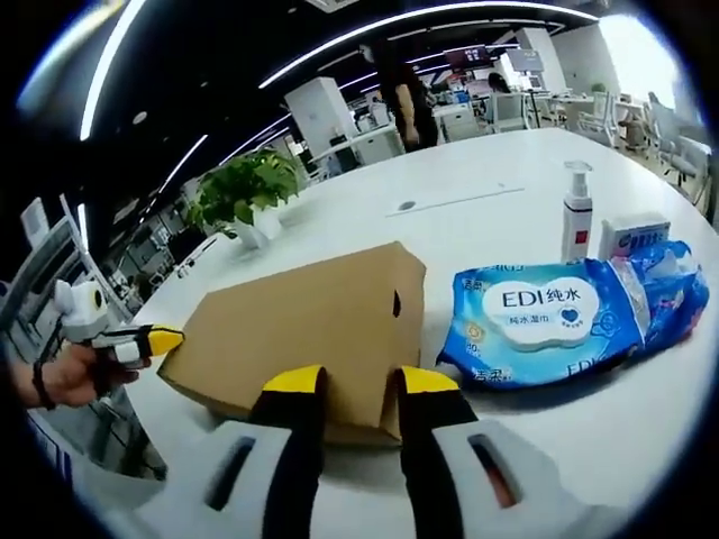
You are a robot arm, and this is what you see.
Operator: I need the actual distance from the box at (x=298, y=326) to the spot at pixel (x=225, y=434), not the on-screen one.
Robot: 10.4 centimetres
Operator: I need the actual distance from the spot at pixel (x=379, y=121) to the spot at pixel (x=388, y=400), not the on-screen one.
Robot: 537.3 centimetres
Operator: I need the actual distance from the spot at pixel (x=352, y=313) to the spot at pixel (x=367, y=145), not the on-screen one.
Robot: 310.0 centimetres
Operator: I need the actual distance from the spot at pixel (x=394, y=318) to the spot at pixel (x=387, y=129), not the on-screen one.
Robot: 320.8 centimetres
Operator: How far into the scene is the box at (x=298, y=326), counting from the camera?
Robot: 15.4 centimetres
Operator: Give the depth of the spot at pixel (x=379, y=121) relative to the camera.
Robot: 442.7 centimetres
